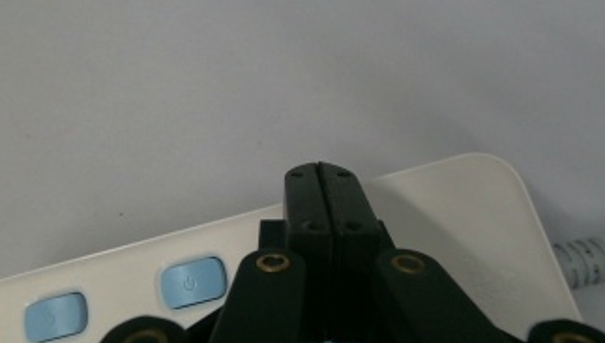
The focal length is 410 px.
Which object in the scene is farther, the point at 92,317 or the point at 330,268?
the point at 92,317

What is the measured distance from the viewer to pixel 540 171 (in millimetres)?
135

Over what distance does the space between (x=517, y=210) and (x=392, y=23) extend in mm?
82

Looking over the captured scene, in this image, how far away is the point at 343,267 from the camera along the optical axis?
2.84 inches

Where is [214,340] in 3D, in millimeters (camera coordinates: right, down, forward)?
(-11, 21, 51)

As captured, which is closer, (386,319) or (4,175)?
(386,319)

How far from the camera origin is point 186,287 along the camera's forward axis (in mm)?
109

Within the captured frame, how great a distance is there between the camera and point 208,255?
111 mm

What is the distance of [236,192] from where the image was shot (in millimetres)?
144

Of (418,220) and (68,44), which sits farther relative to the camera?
(68,44)

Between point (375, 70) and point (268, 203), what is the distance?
0.062m

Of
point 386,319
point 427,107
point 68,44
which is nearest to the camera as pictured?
point 386,319

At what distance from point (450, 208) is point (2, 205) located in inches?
6.46

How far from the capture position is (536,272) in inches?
4.07

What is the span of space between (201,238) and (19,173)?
3.85 inches

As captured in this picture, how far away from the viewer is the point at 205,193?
14.5 cm

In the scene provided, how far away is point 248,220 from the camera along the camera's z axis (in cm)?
11.3

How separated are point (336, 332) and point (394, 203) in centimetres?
4.5

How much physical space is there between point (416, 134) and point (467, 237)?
4.7 centimetres

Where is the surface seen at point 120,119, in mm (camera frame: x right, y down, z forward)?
(-72, -21, 157)

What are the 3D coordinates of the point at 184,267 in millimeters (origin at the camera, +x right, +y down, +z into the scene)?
(-32, 26, 110)

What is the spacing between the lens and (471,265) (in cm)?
10.4

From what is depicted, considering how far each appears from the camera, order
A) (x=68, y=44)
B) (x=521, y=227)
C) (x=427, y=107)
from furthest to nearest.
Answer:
(x=68, y=44), (x=427, y=107), (x=521, y=227)
